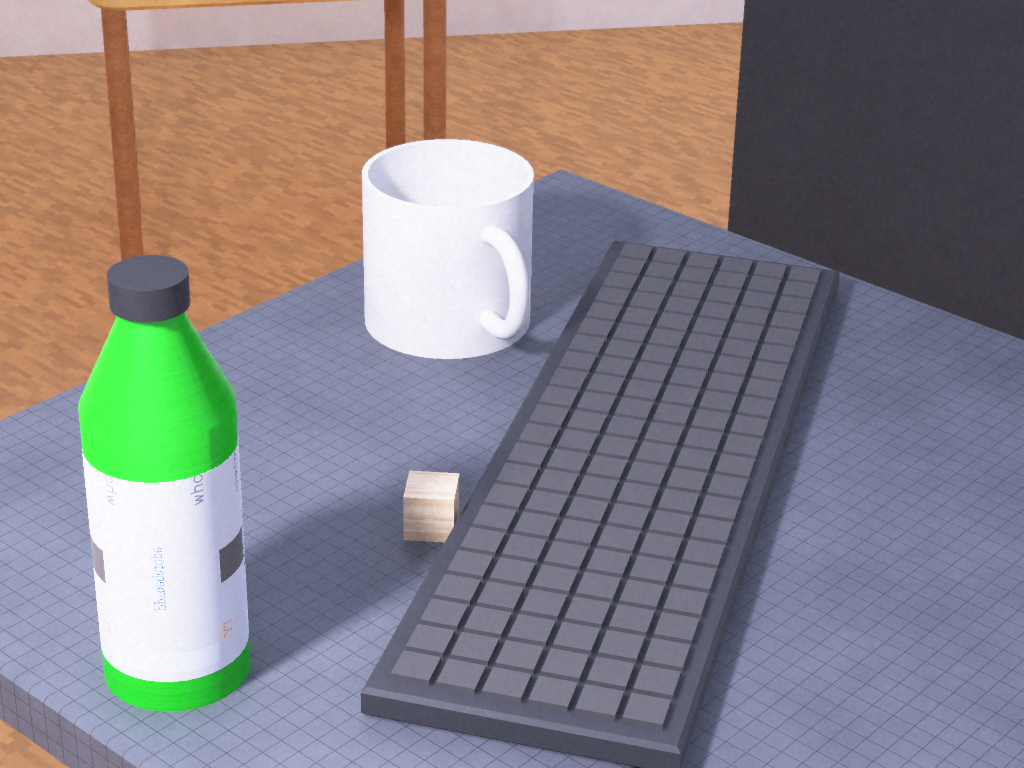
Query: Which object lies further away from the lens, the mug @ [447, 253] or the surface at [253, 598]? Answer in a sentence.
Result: As for the mug @ [447, 253] and the surface at [253, 598], the farther away is the mug @ [447, 253].
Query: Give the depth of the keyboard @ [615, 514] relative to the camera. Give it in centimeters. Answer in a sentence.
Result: From the viewpoint of this photo, the keyboard @ [615, 514] is 94.8cm away.
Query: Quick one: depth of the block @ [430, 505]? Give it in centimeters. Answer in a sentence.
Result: The distance between the camera and the block @ [430, 505] comes out to 94.8cm.
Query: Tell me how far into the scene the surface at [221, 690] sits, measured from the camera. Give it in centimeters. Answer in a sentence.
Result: Measured from the camera, the surface at [221, 690] is 85.3cm away.
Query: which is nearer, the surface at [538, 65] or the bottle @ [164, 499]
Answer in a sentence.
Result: Of the surface at [538, 65] and the bottle @ [164, 499], the one in front from the camera's view is the bottle @ [164, 499].
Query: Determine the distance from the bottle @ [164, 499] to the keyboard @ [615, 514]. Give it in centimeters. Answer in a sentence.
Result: The estimated distance from the keyboard @ [615, 514] to the bottle @ [164, 499] is 23.3cm.
